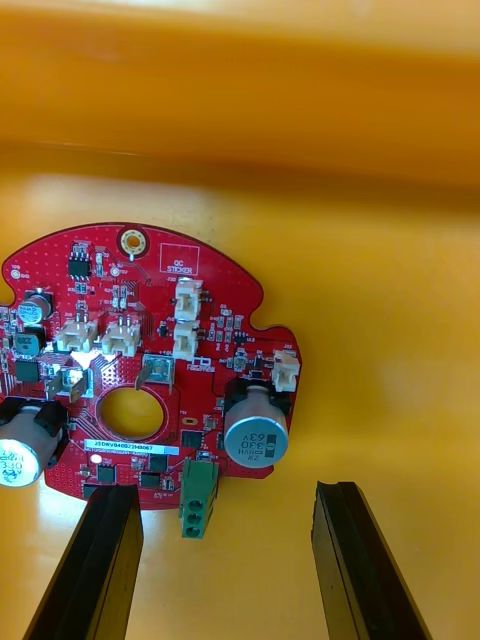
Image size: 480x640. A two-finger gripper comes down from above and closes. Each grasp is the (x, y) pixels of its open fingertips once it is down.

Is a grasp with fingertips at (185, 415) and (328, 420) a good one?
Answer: Yes

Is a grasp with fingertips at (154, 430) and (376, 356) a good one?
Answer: Yes

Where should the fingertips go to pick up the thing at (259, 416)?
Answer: [[158, 411], [361, 407]]

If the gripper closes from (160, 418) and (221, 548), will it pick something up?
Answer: Yes

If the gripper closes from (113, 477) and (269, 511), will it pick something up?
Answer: Yes

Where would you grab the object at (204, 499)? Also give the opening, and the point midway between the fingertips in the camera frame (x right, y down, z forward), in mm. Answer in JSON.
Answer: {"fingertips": [[144, 481], [249, 495]], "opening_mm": 32, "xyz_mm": [-10, 54, 118]}

